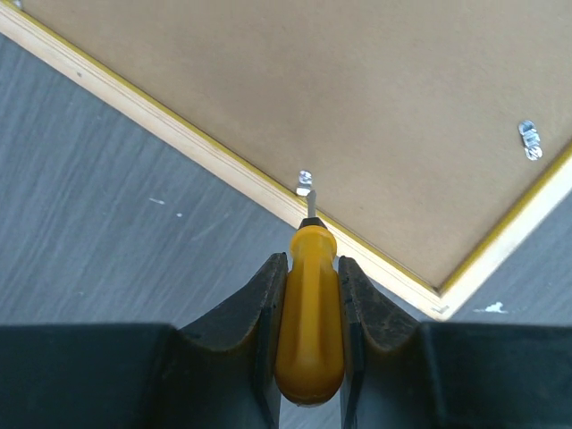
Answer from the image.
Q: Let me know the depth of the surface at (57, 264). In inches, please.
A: 11.7 in
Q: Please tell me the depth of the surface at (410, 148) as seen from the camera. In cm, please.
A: 22.7 cm
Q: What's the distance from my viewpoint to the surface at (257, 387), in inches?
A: 3.2 in
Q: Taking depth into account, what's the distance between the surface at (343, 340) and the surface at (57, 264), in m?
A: 0.268 m
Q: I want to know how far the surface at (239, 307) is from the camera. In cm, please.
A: 9.3 cm
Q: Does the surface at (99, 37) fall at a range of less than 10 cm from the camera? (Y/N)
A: N
